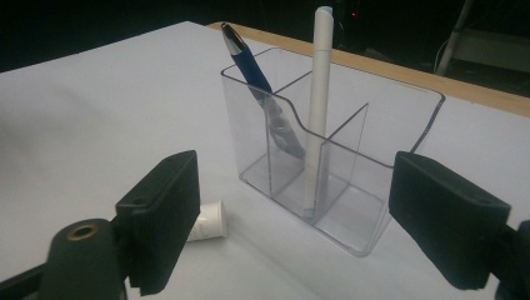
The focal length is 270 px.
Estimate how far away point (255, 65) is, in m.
0.16
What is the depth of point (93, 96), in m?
0.38
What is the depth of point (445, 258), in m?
0.07
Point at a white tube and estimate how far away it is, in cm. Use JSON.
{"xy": [323, 38], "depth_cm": 17.6}
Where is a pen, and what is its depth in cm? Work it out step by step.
Pixel: (280, 129)
Edges: (224, 22), (295, 157)
Size in the image = √((295 - 224)² + (157 - 22)²) = 153 px
Actual size ≈ 8.8 cm
Distance = focal length · actual size / size in the image = 270 · 8.8 / 153 = 15.5 cm
